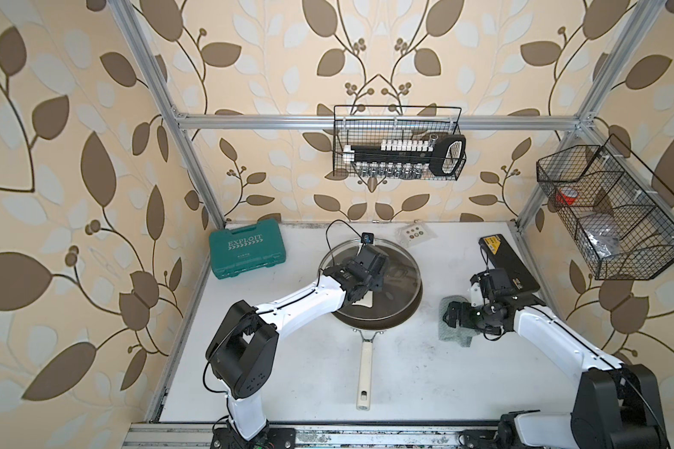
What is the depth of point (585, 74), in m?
0.846
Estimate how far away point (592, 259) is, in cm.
65.2
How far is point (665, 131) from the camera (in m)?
0.701
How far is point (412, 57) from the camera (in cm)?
81.7
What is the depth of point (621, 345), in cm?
81.3
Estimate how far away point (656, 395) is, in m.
0.425
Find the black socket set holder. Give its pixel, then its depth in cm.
(444, 154), 85.1 cm
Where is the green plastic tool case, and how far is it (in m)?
(238, 249), 1.085 m
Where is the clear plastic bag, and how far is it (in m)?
(604, 240), 0.739 m
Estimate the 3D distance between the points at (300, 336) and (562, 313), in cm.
85.1
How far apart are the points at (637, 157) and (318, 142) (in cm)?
81.6
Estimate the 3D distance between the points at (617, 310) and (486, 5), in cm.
83.2
